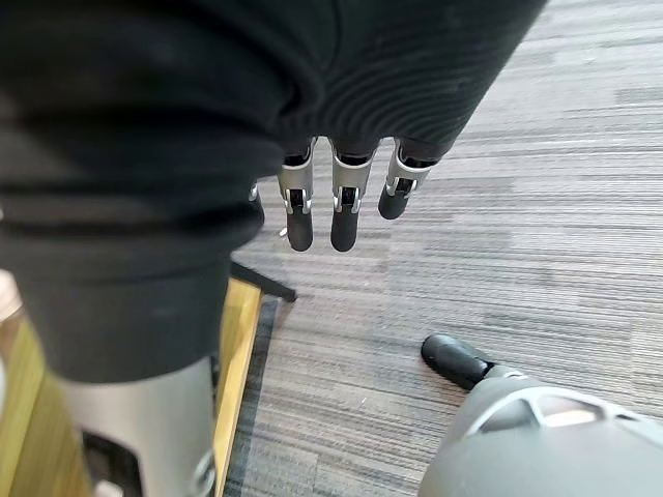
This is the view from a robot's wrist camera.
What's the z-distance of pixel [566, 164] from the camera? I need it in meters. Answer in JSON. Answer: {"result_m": 0.553}
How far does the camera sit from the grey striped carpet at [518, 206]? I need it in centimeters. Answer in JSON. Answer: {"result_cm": 56.2}
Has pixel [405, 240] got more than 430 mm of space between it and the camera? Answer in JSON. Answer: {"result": true}
